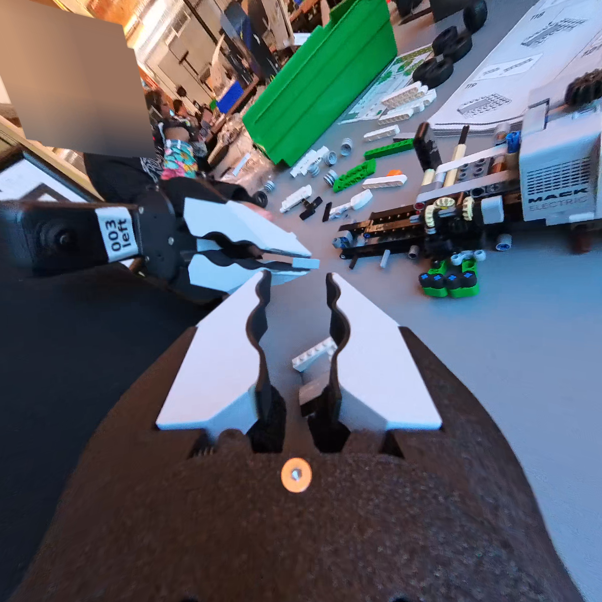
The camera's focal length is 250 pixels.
<question>What's the camera depth reading for the spot at pixel 378,223, in centimetres? Return JSON.</question>
<answer>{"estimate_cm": 22.6}</answer>
<question>Is the spot at pixel 204,438 or is the spot at pixel 416,148 the farther one from the camera? Return JSON.</question>
<answer>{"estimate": "spot at pixel 416,148"}</answer>
<question>Which sits in front relative to the camera, the spot at pixel 245,16 or the spot at pixel 524,18? Return JSON.</question>
<answer>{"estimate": "spot at pixel 524,18"}</answer>
